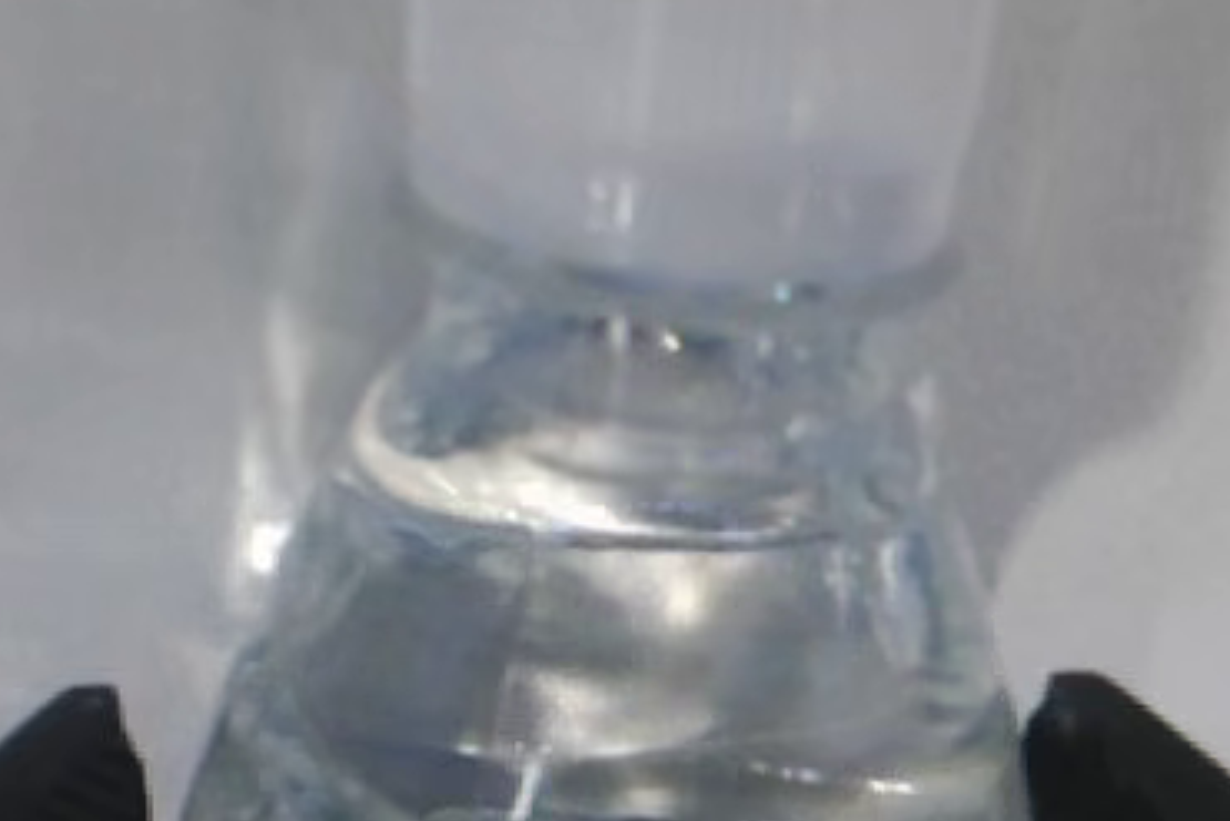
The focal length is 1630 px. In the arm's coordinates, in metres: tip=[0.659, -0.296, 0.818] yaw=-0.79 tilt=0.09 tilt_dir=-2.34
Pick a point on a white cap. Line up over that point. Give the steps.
White cap: at (686, 74)
Spot straight below the gripper: (568, 724)
Gap right in the image: about 0.008 m
Gap up in the image: about 0.045 m
Image right, in the arm's axes = (cos(yaw), sin(yaw)) = (cos(-0.79), sin(-0.79)) = (0.704, -0.710)
Image up, in the arm's axes = (-sin(yaw), cos(yaw)) = (0.710, 0.704)
Move = gap right * image right + gap up * image up = 0.008 * (0.704, -0.710) + 0.045 * (0.710, 0.704) = (0.038, 0.026) m
New position = tip + move = (0.659, -0.296) + (0.038, 0.026) = (0.697, -0.270) m
Length of the move = sqrt(0.038^2 + 0.026^2) = 0.046 m
Lined up before the move (within 0.02 m)? 0.046 >= 0.02, so no
